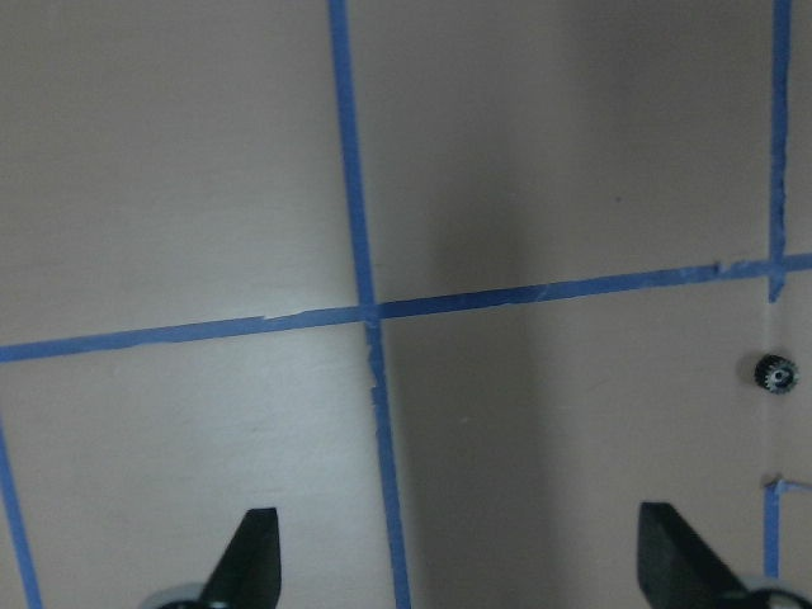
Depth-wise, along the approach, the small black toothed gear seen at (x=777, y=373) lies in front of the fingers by 20.0cm.
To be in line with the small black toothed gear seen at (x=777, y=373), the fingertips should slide 21.0cm right.
